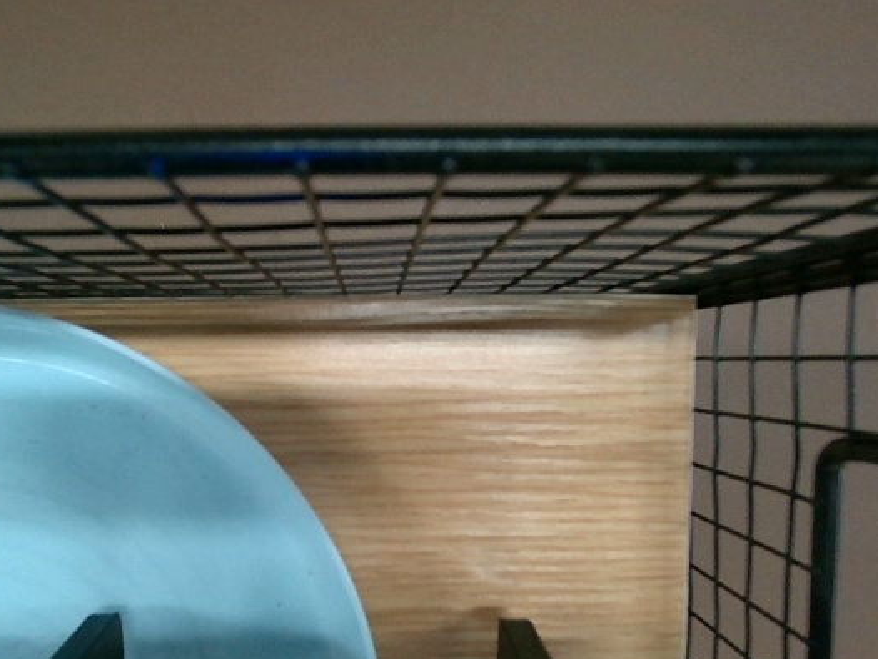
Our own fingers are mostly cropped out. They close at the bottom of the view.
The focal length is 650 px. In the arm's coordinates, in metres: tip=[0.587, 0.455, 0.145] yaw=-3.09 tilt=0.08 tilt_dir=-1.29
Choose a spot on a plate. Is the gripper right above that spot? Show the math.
Plate: pixel (27, 477)
Going straight down, the gripper lands at: (317, 636)
Offset right in the picture ≈ -0.065 m
Offset up in the picture ≈ 0.043 m
Picture right, in the arm's axes = (cos(yaw), sin(yaw)) = (cos(-3.09), sin(-3.09)) = (-0.999, -0.052)
Picture up, in the arm's axes = (-sin(yaw), cos(yaw)) = (0.052, -0.999)
Move = offset right × picture right + offset up × picture up = -0.065 × (-0.999, -0.052) + 0.043 × (0.052, -0.999) = (0.067, -0.040) m
Goal = tip + move = (0.587, 0.455) + (0.067, -0.040) = (0.654, 0.415) m
Distance to move = √(0.067² + (-0.040)²) = 0.078 m
Lined up (within 0.02 m)? 0.078 ≥ 0.02, so no
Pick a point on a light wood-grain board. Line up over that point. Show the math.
Light wood-grain board: pixel (486, 452)
Going straight down, the gripper lands at: (317, 636)
Offset right in the picture ≈ 0.042 m
Offset up in the picture ≈ 0.048 m
Picture right, in the arm's axes = (cos(yaw), sin(yaw)) = (cos(-3.09), sin(-3.09)) = (-0.999, -0.052)
Picture up, in the arm's axes = (-sin(yaw), cos(yaw)) = (0.052, -0.999)
Move = offset right × picture right + offset up × picture up = 0.042 × (-0.999, -0.052) + 0.048 × (0.052, -0.999) = (-0.039, -0.050) m
Goal = tip + move = (0.587, 0.455) + (-0.039, -0.050) = (0.548, 0.405) m
Distance to move = √((-0.039)² + (-0.050)²) = 0.063 m
Lined up before moving (within 0.02 m)? 0.063 ≥ 0.02, so no
